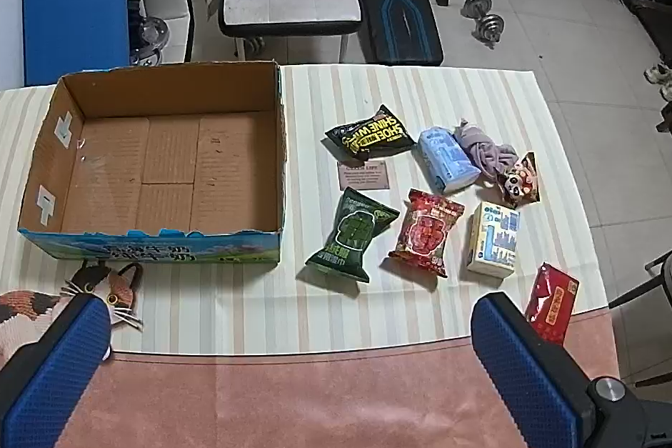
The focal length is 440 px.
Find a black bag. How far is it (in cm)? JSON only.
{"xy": [369, 133], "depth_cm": 62.7}
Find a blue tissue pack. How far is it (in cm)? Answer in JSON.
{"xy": [445, 158], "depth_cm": 59.8}
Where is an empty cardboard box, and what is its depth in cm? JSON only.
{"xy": [158, 167], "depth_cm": 61.4}
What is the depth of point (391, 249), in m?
0.565
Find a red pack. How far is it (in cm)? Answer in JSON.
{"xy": [553, 299], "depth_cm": 51.1}
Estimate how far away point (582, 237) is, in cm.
57.2
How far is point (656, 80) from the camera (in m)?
1.696
